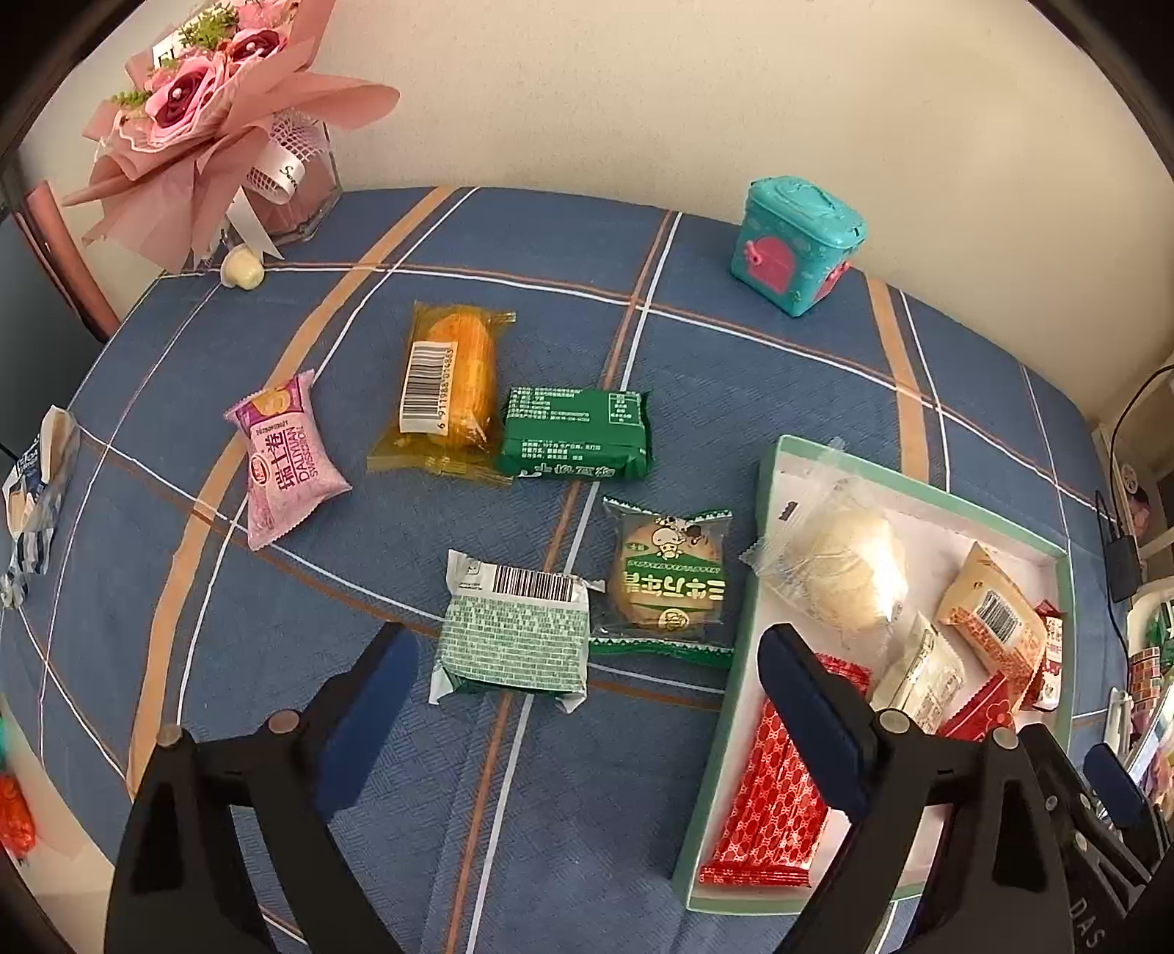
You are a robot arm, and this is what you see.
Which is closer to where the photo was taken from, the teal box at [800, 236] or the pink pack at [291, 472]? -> pink pack
